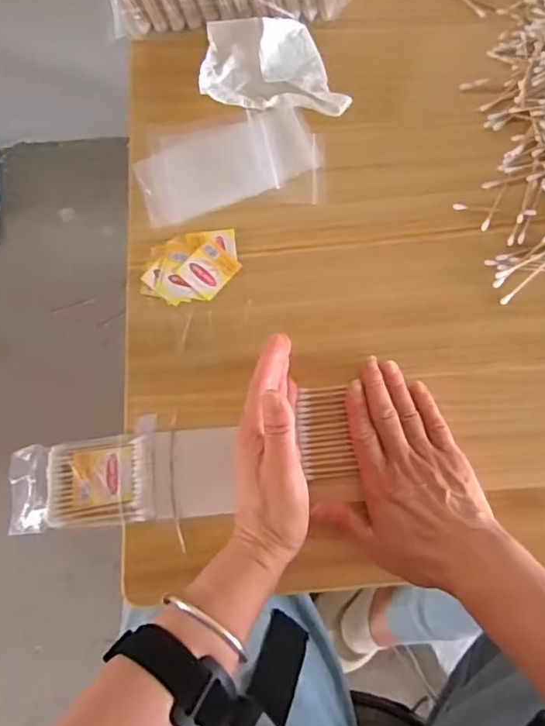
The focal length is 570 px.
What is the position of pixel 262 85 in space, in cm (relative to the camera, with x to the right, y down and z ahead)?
(-1.0, -27.6, 53.8)

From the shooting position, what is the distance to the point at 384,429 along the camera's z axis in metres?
0.448

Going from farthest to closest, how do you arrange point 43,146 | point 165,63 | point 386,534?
point 43,146
point 165,63
point 386,534

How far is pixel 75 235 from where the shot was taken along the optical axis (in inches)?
49.48

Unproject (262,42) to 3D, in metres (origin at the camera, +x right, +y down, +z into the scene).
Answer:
(-0.010, -0.320, 0.535)

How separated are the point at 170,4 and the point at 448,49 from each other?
0.949 feet

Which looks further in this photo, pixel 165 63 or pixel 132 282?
pixel 165 63

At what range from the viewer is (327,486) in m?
0.463

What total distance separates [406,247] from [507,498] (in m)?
0.229

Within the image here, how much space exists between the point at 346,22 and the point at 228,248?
288mm

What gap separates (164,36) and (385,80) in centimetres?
23.9

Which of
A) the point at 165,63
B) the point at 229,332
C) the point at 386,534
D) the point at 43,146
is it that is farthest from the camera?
the point at 43,146

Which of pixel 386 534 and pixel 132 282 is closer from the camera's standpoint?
pixel 386 534

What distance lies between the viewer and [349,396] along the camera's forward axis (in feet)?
1.516

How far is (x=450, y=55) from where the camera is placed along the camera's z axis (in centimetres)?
55.5

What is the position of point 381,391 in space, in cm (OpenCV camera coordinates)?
(8.8, 2.2, 45.9)

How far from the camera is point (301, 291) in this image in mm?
506

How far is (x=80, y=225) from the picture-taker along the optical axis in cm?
125.9

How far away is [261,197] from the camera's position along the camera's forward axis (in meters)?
0.509

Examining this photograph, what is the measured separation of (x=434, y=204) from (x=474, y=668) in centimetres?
40.7

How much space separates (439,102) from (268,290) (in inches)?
10.42

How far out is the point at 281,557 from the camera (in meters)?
0.379

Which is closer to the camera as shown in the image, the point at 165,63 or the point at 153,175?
the point at 153,175
